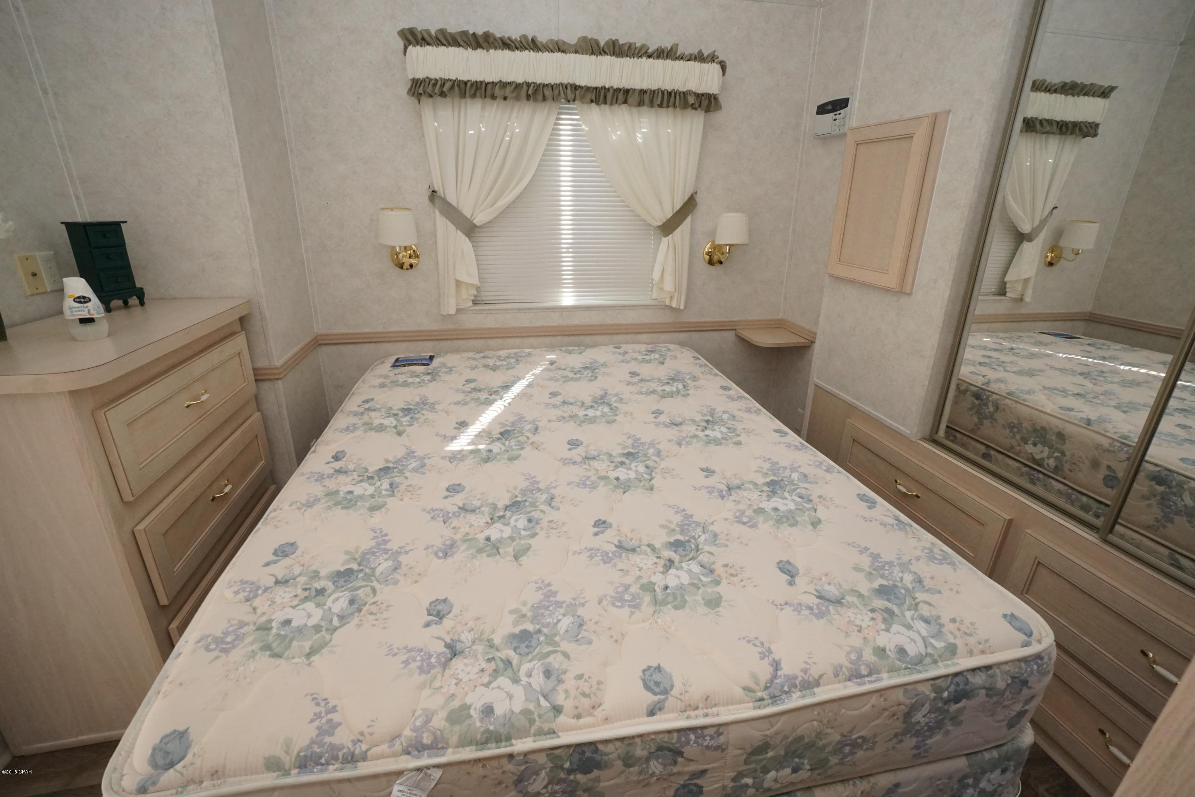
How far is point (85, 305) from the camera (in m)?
1.230
